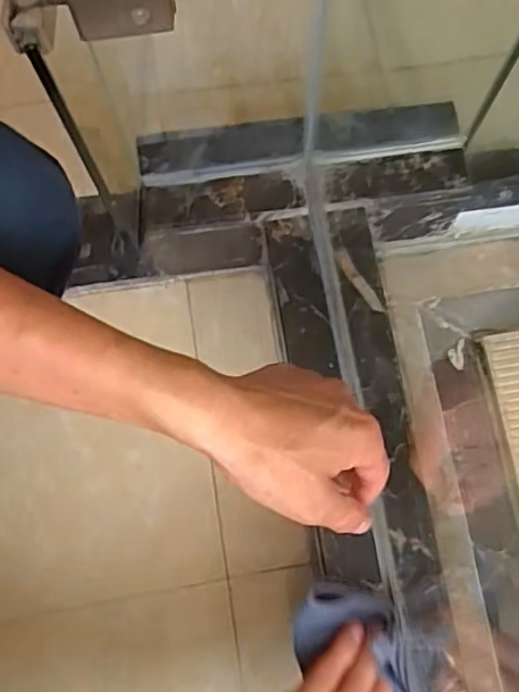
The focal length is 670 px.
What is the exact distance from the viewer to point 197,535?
0.65 metres

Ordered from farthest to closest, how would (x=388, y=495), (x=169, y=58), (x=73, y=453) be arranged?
(x=169, y=58) > (x=73, y=453) > (x=388, y=495)

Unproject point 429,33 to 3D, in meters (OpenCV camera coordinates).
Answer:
(0.190, -0.348, 0.731)

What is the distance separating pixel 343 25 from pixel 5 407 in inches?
20.74

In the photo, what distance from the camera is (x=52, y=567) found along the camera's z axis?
2.136 ft

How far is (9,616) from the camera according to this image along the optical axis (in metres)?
0.64

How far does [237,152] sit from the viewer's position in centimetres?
58.4

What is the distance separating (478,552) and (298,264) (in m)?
0.33

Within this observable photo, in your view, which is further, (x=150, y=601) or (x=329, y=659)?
(x=150, y=601)

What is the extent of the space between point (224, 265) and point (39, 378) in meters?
0.37

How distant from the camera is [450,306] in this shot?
68.6 cm

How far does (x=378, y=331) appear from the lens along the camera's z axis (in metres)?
0.56

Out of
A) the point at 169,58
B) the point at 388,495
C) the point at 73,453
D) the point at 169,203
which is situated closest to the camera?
the point at 388,495

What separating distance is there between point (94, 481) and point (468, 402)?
0.37 m

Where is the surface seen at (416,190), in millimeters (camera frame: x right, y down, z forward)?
(140, -138, 586)

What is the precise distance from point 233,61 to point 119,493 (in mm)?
473

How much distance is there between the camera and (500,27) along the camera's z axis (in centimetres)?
68.5

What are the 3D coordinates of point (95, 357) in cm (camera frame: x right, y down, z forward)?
(-7.6, 0.5, 32.4)

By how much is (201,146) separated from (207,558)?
14.89 inches

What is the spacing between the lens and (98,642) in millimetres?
636

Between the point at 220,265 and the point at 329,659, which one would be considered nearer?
the point at 329,659

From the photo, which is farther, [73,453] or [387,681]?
[73,453]

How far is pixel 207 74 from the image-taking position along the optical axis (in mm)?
744
